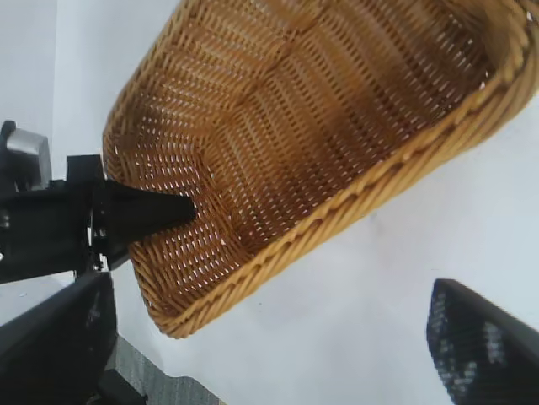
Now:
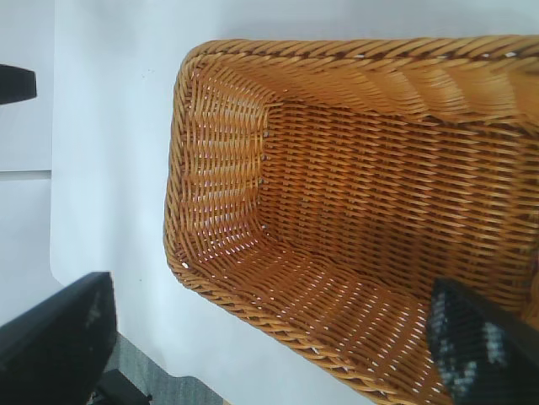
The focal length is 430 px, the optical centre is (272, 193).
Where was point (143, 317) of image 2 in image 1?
[141, 316]
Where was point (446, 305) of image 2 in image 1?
on the gripper
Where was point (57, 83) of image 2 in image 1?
[57, 80]
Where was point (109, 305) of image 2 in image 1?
on the gripper
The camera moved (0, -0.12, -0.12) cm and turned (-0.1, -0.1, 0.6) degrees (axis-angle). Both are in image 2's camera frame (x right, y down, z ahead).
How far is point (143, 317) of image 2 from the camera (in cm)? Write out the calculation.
Same point in image 1: (141, 316)
Lens distortion: small
Without the rotation = (141, 316) rotated by (0.1, 0.1, -0.6) degrees = (143, 316)
Disparity in y = 316 - 317 = -1 px, too small to triangulate
Estimated depth ≈ 52.1 cm
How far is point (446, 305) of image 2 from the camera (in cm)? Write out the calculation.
Same point in image 1: it moves with the camera, so can't triangulate
Estimated depth ≈ 11.1 cm
